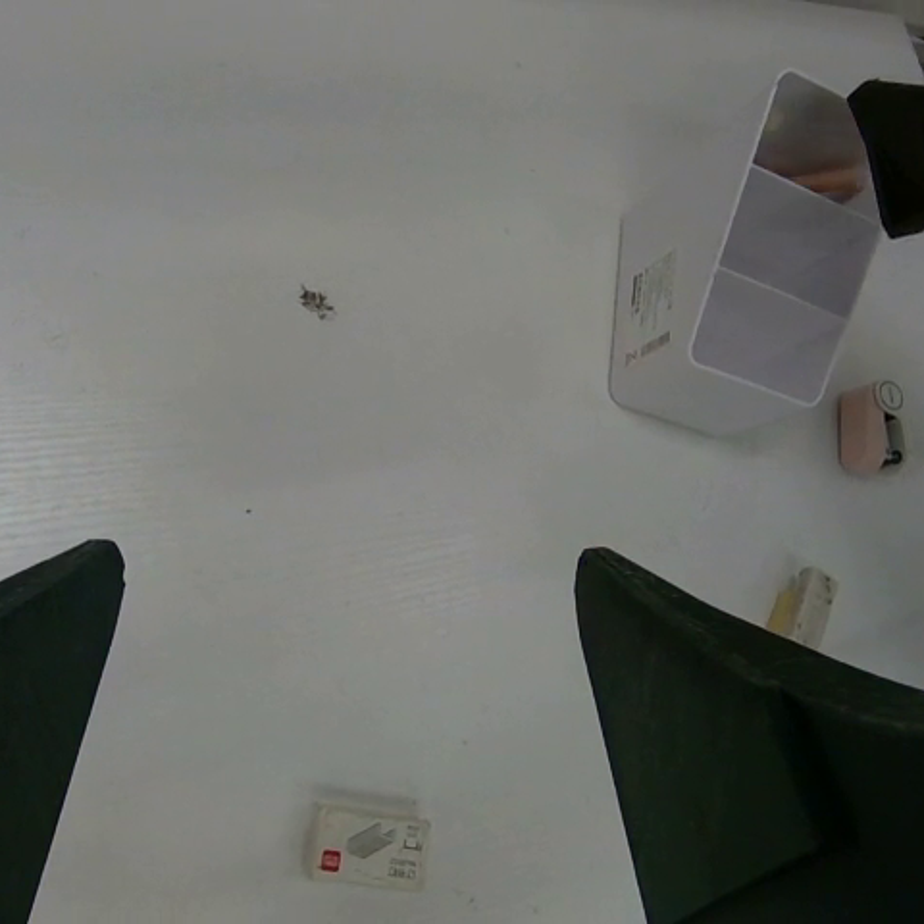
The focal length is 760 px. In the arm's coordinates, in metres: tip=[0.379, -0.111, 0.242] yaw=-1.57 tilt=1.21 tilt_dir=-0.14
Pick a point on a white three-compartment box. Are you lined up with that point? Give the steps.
White three-compartment box: pixel (745, 345)
Going straight down, the gripper lands at: (191, 644)
Error right in the picture ≈ 0.306 m
Error up in the picture ≈ 0.180 m
Picture right, in the arm's axes = (cos(yaw), sin(yaw)) = (cos(-1.57), sin(-1.57)) = (0.001, -1.000)
Picture up, in the arm's axes = (-sin(yaw), cos(yaw)) = (1.000, 0.001)
Move = error right * picture right + error up * picture up = 0.306 * (0.001, -1.000) + 0.180 * (1.000, 0.001) = (0.180, -0.306) m
Target = tip + move = (0.379, -0.111) + (0.180, -0.306) = (0.559, -0.417) m
Distance to move = sqrt(0.180^2 + (-0.306)^2) = 0.355 m
Lined up (within 0.02 m)? 0.355 >= 0.02, so no
